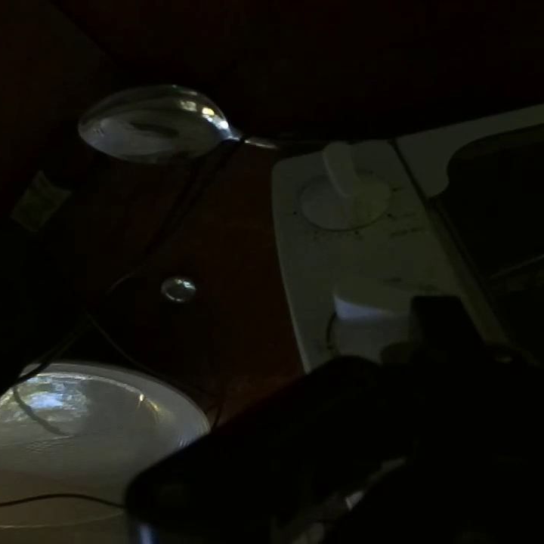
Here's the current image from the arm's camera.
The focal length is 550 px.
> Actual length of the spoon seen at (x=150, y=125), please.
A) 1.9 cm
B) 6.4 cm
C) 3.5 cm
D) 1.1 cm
B
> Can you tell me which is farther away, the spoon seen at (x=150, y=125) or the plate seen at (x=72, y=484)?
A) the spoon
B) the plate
B
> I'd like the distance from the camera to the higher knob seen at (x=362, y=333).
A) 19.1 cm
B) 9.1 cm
A
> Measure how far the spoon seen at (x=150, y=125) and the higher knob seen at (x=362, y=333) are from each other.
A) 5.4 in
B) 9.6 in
A
